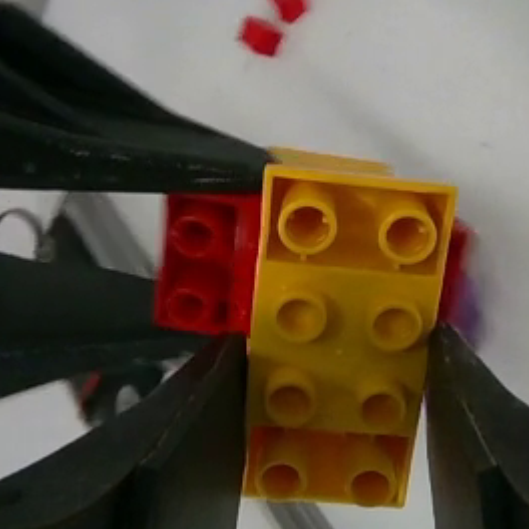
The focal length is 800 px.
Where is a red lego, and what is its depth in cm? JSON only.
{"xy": [213, 229], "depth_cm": 16.3}
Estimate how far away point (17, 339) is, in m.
0.16
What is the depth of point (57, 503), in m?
0.07
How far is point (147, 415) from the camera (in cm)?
9.9
